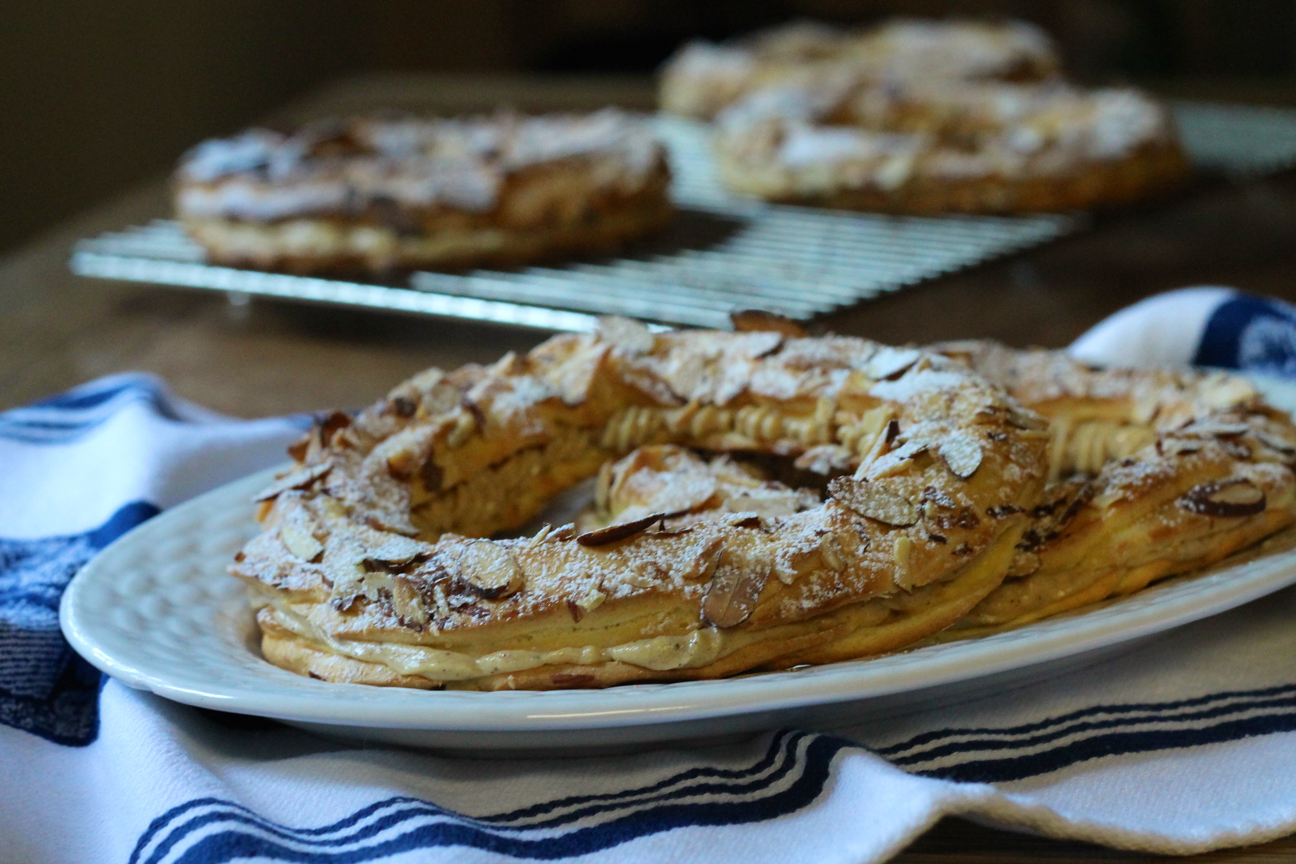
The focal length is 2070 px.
Say the depth of the paris-brest pastry ring near column 659, row 573. I need it in centimetres. Format: JSON
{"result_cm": 42.5}

What is the longest measurement of the paris-brest pastry ring near column 659, row 573? I need it in centimetres. Format: JSON
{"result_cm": 17.5}

